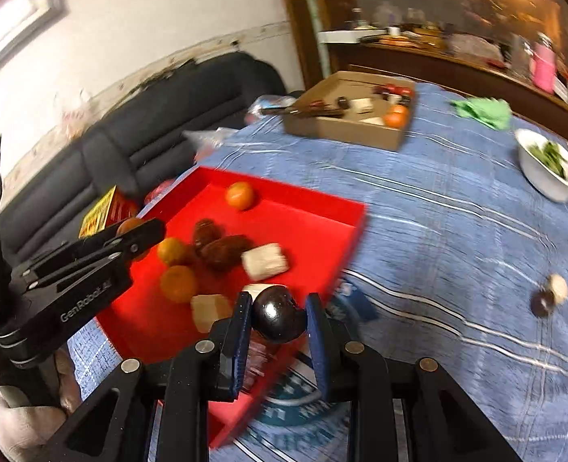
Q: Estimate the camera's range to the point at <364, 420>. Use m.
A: about 0.047 meters
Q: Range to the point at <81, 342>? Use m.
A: about 0.188 meters
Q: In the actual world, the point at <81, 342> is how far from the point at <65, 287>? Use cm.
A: about 19.4 centimeters
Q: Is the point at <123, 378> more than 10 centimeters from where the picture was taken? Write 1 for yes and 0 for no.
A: 0
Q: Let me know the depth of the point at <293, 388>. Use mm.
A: about 156 millimeters
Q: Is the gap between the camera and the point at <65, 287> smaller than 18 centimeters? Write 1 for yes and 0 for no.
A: 1
